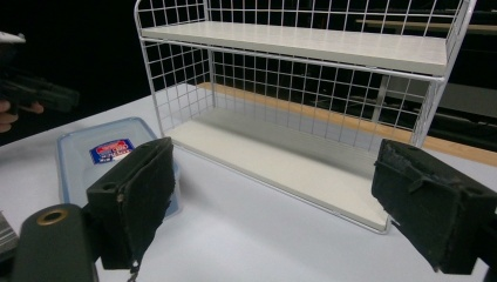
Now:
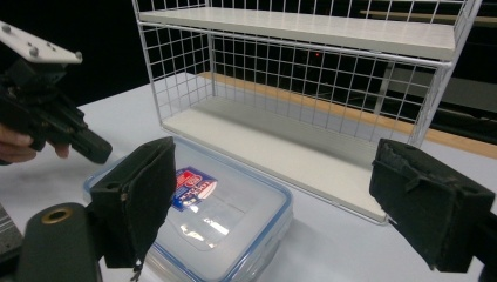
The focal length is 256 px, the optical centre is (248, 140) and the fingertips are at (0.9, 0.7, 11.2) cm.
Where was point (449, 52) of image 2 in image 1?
[441, 67]
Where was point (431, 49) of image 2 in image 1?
[424, 65]
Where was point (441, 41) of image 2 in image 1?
[433, 56]
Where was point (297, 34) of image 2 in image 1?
[294, 50]
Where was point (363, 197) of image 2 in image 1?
[364, 207]
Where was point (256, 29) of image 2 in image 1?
[255, 45]
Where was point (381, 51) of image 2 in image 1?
[376, 66]
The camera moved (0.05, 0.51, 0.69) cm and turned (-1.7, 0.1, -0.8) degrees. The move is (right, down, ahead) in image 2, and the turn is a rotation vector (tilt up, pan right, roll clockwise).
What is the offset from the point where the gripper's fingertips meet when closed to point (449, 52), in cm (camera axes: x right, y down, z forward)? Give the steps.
In image 1: (441, 67)
Lens distortion: small
Corrected for the turn = (441, 67) rotated by (1.7, -0.1, 0.8) degrees = (443, 62)
Parallax in y = 62 - 52 = 10 px
Pixels from centre = 62 - 140 = -78 px
Depth = (focal length * move down - pixels from centre * move ahead) / parallax = (256 * 0.51 - (-78) * 0.69) / 10 = (130.56 - (-53.82)) / 10 = 184.38 / 10 = 18.4 cm
Right of the camera ≈ 14.6 cm
Down from the camera ≈ -6.5 cm
From the fingertips = (right, down, depth) - fingertips = (14.6, -6.5, 18.4) - (0.9, 0.7, 11.2) = (13.7, -7.2, 7.2) cm
Between the fingers? no
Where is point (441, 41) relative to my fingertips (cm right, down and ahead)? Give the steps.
In image 1: (433, 56)
Lens distortion: small
Corrected for the turn = (433, 56) rotated by (1.7, -0.1, 0.8) degrees = (435, 50)
Parallax in y = 50 - 41 = 9 px, too small to triangulate
Depth by eye ≈ 21.6 cm
Right of the camera ≈ 16.5 cm
Down from the camera ≈ -8.4 cm
From the fingertips = (right, down, depth) - fingertips = (16.5, -8.4, 21.6) - (0.9, 0.7, 11.2) = (15.6, -9.1, 10.4) cm
Between the fingers? no
